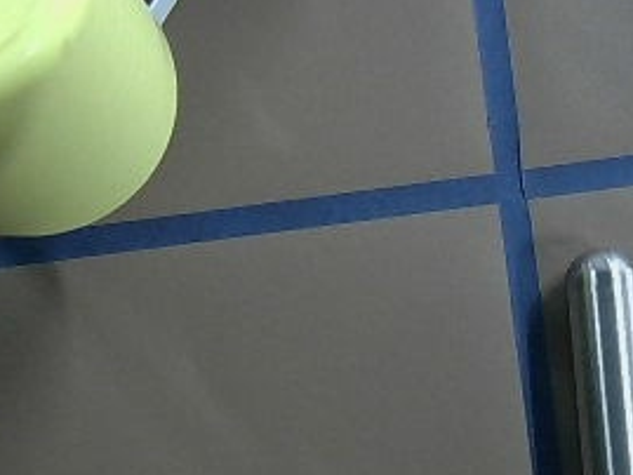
(1) Camera distance of the surface at <109, 452>? Roughly is fine.
Solution: 0.36 m.
(2) Straight-line distance, the surface at <109, 452> to the surface at <507, 69>? Roughly is fine.
Solution: 0.18 m.
(3) At what distance from the camera does the surface at <337, 389> appear? Roughly is fine.
Solution: 0.35 m.
(4) Need depth of the surface at <351, 154> from the camera. Roughly is fine.
Solution: 0.36 m.
(5) How far away from the viewer does the surface at <236, 118> sit? Roughly is fine.
Solution: 0.37 m.
(6) Please estimate how far the surface at <351, 154> lies from the surface at <337, 389>. Roughly is fine.
Solution: 0.08 m.
(7) Guess how far the surface at <507, 69> is from the lens. Roughly is fine.
Solution: 0.36 m.
(8) Report the depth value at the surface at <31, 22>. Roughly is fine.
Solution: 0.21 m.
